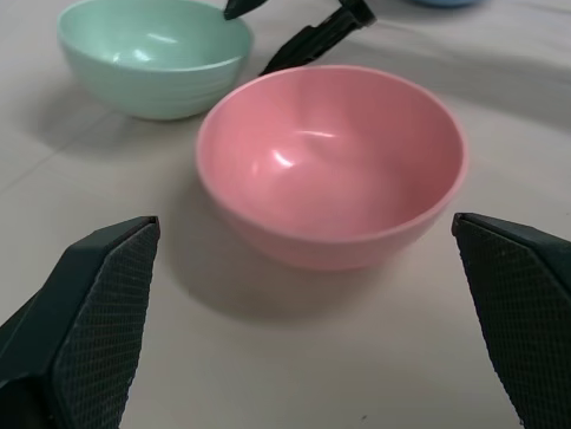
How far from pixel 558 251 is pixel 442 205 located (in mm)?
132

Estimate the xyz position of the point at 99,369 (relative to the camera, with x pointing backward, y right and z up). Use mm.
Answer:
(-67, -27, -22)

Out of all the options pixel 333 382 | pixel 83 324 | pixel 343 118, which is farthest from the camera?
pixel 343 118

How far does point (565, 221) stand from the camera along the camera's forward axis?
0.864ft

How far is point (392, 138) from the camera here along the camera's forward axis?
0.276 metres

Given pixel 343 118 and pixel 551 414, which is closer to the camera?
pixel 551 414

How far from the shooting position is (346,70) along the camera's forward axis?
0.895 ft

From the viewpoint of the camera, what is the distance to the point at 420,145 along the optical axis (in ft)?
0.858

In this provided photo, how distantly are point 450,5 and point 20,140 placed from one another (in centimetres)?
38.7

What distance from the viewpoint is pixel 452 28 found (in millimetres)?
408

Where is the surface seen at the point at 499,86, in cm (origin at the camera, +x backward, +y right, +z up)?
(-35.2, 16.2, 9.7)

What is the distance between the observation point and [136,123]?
13.05 inches

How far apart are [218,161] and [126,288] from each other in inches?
6.82

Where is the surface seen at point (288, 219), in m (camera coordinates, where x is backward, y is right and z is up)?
(-0.263, 0.001, -0.002)

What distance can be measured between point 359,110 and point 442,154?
6.1cm

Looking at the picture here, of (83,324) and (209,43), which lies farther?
(209,43)

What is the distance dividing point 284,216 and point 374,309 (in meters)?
0.072

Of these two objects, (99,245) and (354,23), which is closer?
(99,245)

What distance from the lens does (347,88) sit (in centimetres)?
27.8

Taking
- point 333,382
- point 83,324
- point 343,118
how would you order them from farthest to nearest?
point 343,118 → point 333,382 → point 83,324

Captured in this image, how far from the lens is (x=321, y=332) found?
22.0cm

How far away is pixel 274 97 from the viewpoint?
10.86 inches
